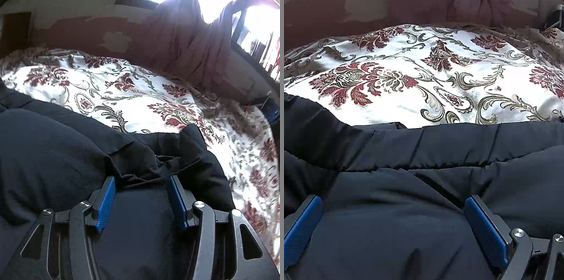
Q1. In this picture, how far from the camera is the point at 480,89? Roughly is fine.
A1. 30 cm

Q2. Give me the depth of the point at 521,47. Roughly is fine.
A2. 59 cm

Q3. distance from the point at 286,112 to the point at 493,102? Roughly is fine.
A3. 29 cm

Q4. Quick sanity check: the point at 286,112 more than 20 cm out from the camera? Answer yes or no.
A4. no

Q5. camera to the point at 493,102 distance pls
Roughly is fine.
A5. 28 cm

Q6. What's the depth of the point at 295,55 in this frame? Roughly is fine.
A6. 48 cm

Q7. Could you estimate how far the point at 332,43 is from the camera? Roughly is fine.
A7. 51 cm

